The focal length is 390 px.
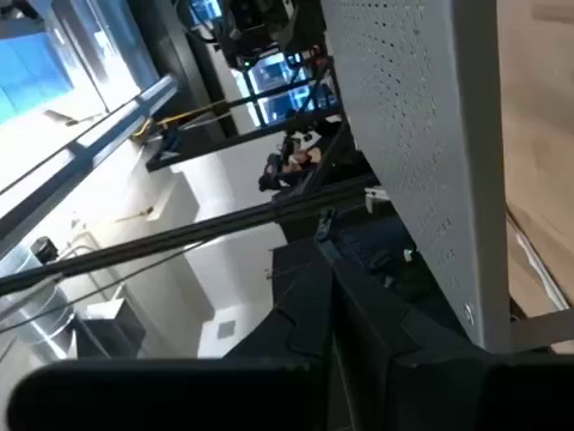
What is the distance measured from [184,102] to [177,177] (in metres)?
0.817

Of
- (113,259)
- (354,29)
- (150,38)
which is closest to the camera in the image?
(354,29)

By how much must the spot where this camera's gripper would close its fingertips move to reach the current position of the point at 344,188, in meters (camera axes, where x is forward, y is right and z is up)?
(0.678, 0.103, 0.072)

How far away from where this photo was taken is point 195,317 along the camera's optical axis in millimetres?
4181

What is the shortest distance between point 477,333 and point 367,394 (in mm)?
102

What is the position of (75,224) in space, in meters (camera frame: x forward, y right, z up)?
(3.128, -1.667, -0.071)

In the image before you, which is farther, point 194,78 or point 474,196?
point 194,78

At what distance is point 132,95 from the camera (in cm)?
397.3

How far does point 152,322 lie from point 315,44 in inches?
142.27

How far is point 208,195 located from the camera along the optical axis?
3.955 m

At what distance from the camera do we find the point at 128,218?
363.4cm

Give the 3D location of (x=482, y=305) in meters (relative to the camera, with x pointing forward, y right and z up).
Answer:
(0.141, 0.072, -0.033)

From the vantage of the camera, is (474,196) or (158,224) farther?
(158,224)

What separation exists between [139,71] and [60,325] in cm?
256.4

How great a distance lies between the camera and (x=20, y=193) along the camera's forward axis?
266.9cm

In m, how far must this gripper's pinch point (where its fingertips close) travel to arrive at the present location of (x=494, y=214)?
0.057

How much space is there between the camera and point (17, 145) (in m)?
2.969

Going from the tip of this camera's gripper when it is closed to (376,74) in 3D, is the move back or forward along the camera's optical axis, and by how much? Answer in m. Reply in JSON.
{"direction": "forward", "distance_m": 0.095}

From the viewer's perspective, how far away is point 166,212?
3.886 metres

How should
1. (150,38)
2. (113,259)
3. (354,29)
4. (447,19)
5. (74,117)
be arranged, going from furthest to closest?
(150,38), (74,117), (113,259), (354,29), (447,19)

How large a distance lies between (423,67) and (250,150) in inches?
142.50

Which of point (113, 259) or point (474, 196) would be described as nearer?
point (474, 196)

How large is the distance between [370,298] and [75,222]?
3487 millimetres

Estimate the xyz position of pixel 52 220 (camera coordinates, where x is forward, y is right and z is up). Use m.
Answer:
(2.941, -1.744, -0.040)

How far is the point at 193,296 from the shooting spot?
164.33 inches

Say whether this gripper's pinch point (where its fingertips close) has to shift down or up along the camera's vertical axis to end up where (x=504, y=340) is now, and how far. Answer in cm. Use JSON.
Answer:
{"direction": "down", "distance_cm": 3.2}

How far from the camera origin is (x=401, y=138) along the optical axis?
0.617ft
